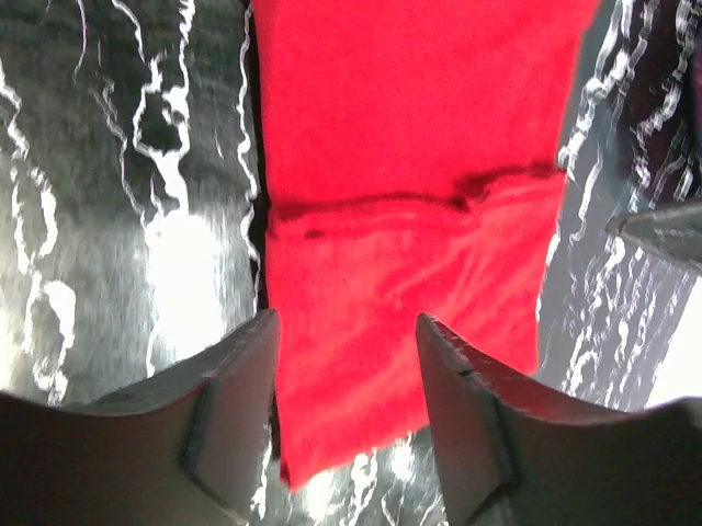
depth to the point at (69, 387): 21 centimeters
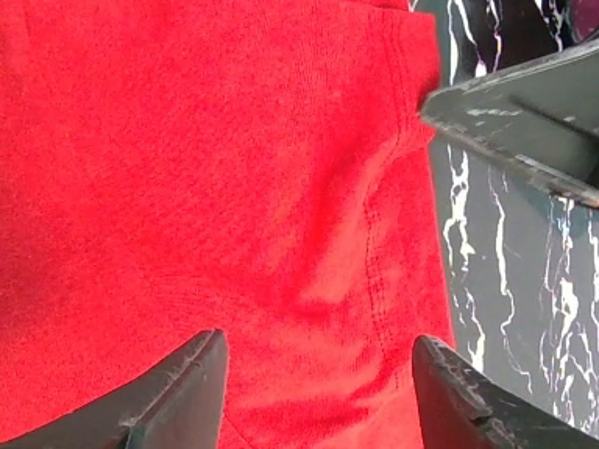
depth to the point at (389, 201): 28 centimeters
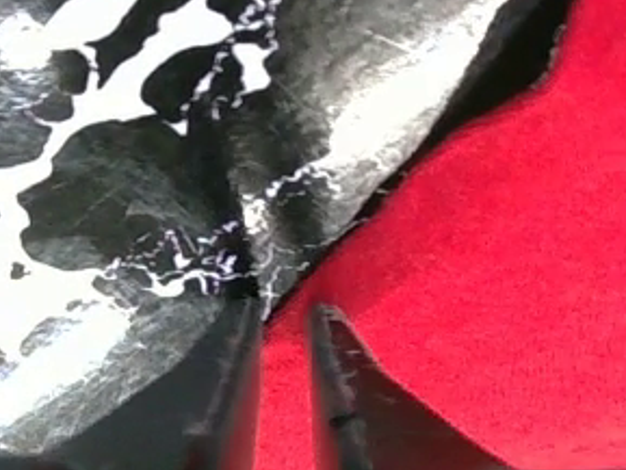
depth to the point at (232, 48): 12 centimeters
